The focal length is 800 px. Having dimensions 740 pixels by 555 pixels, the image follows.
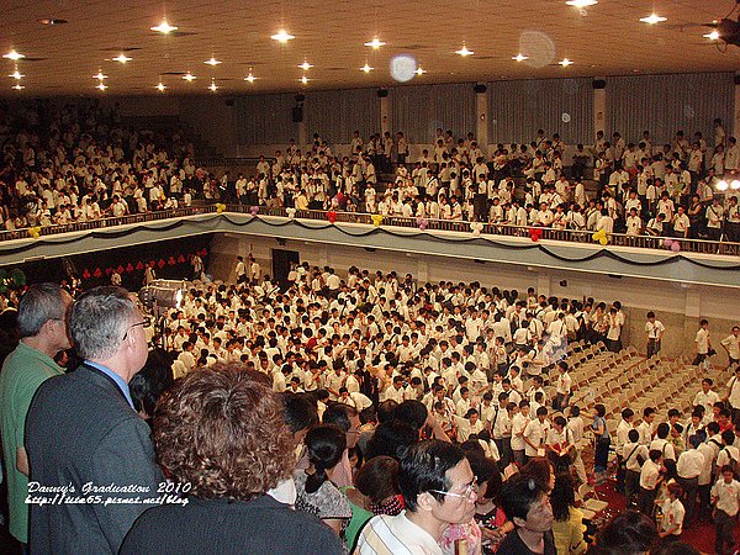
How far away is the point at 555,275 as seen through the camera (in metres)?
20.1

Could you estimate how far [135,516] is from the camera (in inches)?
93.6

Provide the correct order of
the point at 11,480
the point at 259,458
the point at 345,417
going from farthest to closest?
the point at 345,417 > the point at 11,480 > the point at 259,458

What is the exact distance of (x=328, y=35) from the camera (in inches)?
445

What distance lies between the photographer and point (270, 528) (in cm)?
190

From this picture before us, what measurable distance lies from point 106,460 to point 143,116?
28814 millimetres

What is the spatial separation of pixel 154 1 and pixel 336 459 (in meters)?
5.66

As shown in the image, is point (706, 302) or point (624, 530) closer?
point (624, 530)

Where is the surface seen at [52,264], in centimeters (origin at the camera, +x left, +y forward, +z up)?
(901, 2280, 37)

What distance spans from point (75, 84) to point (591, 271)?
44.0 feet

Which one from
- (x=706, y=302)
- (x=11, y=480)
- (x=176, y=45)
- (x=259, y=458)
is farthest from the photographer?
(x=706, y=302)

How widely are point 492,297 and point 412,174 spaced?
5.99 m

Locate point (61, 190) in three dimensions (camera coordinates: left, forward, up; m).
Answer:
(8.44, 21.97, 2.38)

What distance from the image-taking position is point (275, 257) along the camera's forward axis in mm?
26750

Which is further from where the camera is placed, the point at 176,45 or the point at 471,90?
the point at 471,90

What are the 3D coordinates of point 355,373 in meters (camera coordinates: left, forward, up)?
(0.24, 13.50, -1.61)

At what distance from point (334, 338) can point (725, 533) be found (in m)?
7.79

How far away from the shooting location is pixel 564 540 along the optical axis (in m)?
6.34

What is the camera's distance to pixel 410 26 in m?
10.5

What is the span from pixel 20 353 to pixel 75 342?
0.94m

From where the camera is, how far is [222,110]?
101 ft

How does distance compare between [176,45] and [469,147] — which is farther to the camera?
[469,147]

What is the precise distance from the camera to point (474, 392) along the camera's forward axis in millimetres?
12984
